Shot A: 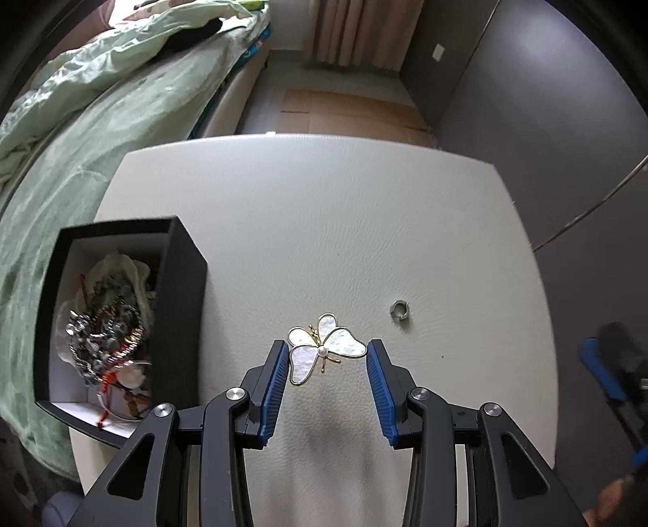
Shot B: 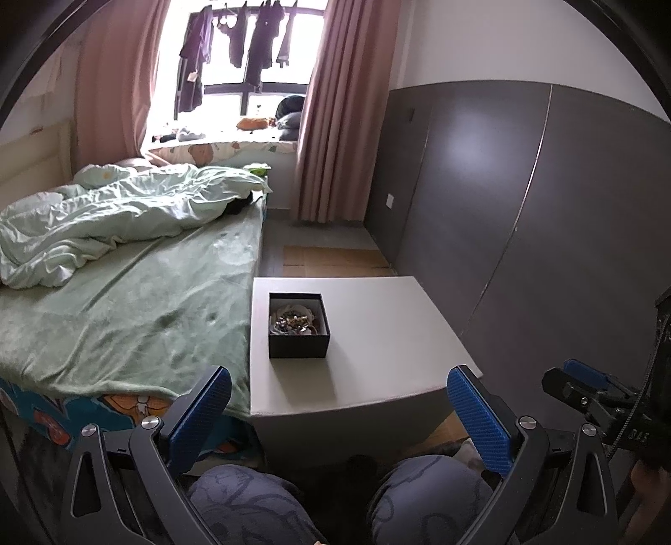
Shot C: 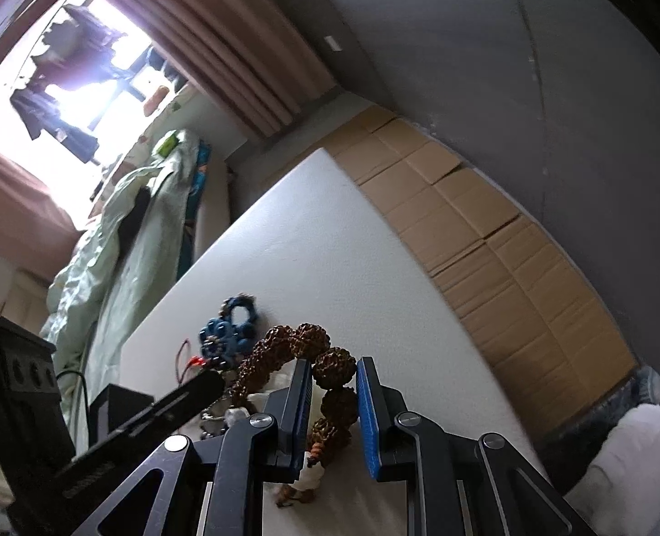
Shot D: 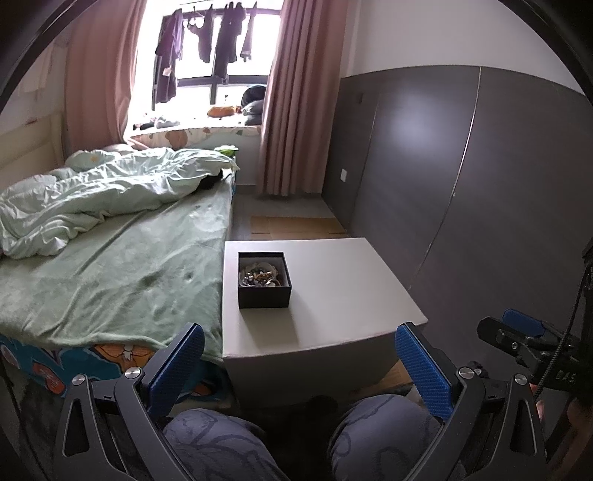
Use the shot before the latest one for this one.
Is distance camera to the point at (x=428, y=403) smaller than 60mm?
no

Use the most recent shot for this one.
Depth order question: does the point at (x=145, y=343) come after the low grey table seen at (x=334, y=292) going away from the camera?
no

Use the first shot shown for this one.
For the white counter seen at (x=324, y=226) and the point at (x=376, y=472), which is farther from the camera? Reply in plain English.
The white counter seen at (x=324, y=226).

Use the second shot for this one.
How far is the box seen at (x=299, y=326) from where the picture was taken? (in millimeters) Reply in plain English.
I'd estimate 450mm.

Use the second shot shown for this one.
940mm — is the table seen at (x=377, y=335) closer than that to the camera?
yes

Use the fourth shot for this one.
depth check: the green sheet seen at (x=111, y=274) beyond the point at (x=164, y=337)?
yes

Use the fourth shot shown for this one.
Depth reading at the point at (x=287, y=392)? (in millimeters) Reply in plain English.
483mm or so.

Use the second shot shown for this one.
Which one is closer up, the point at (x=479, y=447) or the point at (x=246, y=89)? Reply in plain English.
the point at (x=479, y=447)

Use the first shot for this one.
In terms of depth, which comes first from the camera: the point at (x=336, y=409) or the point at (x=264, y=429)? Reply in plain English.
Closer: the point at (x=264, y=429)

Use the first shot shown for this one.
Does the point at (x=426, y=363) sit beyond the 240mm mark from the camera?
no

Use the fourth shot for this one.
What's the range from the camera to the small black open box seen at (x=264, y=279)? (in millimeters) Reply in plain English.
The camera is 456mm from the small black open box seen at (x=264, y=279).

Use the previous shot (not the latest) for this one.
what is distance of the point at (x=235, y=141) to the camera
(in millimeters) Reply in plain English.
1514mm, roughly.

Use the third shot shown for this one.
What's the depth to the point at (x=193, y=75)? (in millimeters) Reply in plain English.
Close to 1049mm.

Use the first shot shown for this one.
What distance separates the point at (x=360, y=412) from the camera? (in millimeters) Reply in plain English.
That's 134mm.

